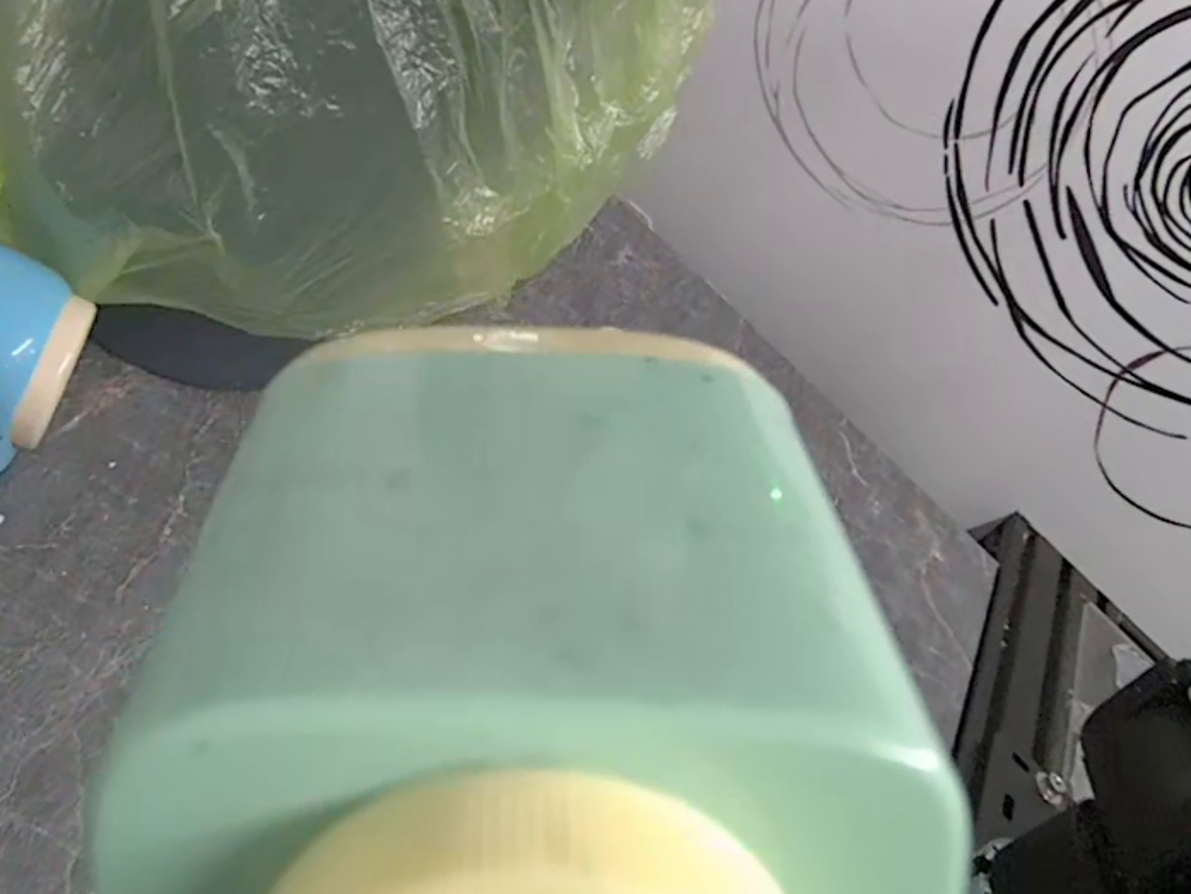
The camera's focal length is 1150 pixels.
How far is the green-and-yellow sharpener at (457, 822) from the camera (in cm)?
7.0
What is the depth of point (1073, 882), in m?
0.476
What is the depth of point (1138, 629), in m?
0.754
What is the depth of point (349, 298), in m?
0.373
